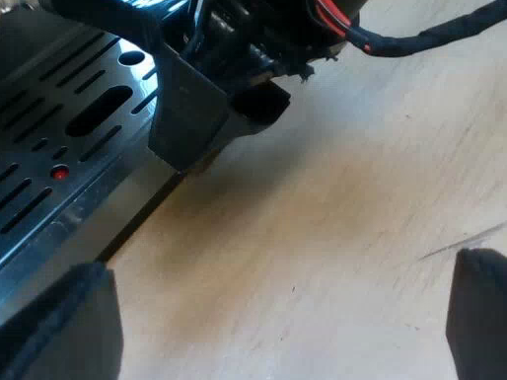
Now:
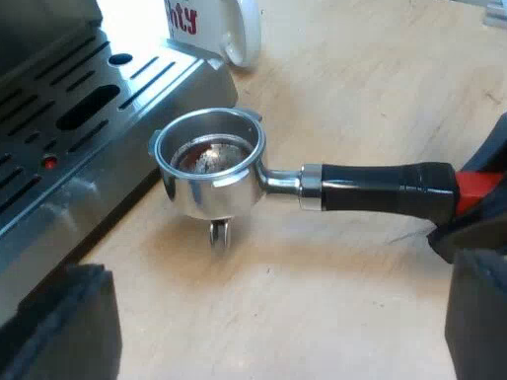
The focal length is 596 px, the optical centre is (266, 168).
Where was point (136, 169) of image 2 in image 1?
[152, 178]
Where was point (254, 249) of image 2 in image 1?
[278, 264]
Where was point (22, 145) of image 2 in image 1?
[29, 154]
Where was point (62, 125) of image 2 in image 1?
[72, 131]
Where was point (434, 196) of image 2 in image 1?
moved
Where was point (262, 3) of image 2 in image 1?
out of view
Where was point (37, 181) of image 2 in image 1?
[48, 193]
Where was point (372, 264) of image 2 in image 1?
[404, 281]
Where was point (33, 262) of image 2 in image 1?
[44, 283]
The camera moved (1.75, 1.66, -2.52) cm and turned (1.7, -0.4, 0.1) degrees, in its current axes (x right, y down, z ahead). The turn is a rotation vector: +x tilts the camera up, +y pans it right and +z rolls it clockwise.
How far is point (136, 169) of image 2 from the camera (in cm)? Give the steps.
Match in image 1: (152, 178)
Lens distortion: small
Corrected for the turn = (152, 178) rotated by (-1.7, 0.4, -0.1) degrees = (156, 196)
Disparity in y = 196 - 169 = 27 px
Pixels from centre = 196 - 168 = 28 px
Depth = (focal length · move down - pixels from centre · move ahead) / disparity = (596 · 1.66 - 28 · (-2.52)) / 27 = (989.36 - (-70.56)) / 27 = 1059.92 / 27 = 39.3 cm
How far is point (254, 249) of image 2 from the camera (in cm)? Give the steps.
Match in image 1: (278, 264)
Lens distortion: small
Corrected for the turn = (278, 264) rotated by (-1.7, 0.4, -0.1) degrees = (282, 282)
Disparity in y = 282 - 249 = 33 px
Pixels from centre = 282 - 168 = 114 px
Depth = (focal length · move down - pixels from centre · move ahead) / disparity = (596 · 1.66 - 114 · (-2.52)) / 33 = (989.36 - (-287.28)) / 33 = 1276.64 / 33 = 38.7 cm
